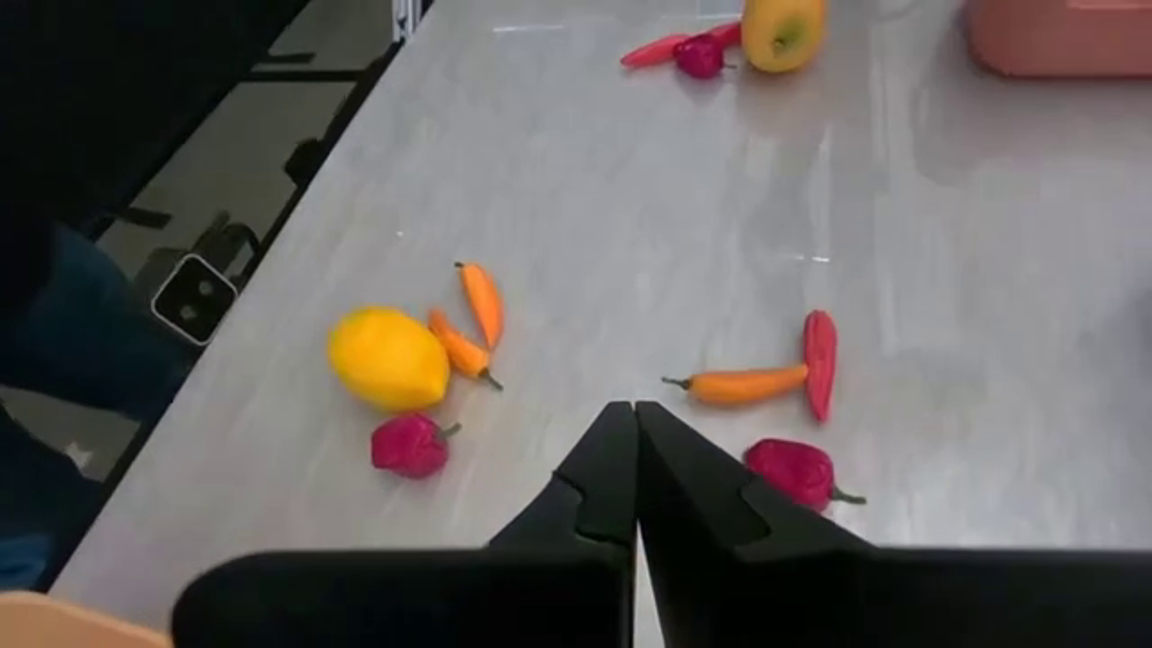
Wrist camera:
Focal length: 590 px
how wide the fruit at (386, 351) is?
Something like 6.0 cm.
